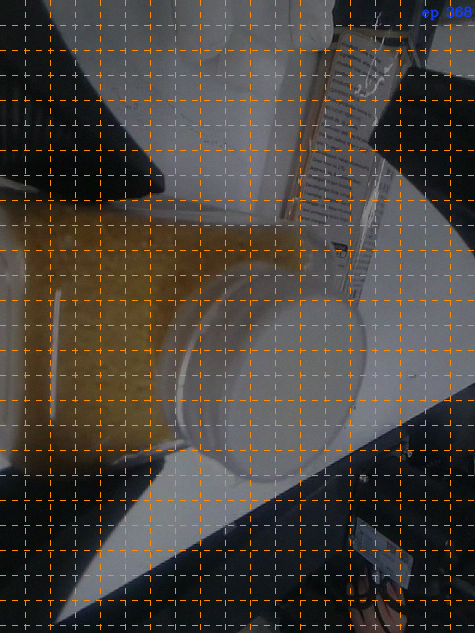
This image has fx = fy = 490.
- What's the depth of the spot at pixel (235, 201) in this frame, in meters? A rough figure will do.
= 0.26
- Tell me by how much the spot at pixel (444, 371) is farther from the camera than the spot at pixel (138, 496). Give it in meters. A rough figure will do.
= 0.44
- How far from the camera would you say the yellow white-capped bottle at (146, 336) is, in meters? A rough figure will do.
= 0.09
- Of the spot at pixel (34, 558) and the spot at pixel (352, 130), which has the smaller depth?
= spot at pixel (34, 558)
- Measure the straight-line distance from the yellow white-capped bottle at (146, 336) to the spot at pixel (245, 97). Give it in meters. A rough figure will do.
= 0.20
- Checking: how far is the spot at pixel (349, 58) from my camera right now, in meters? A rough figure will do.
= 0.26
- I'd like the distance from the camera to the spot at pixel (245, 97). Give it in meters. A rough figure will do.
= 0.25
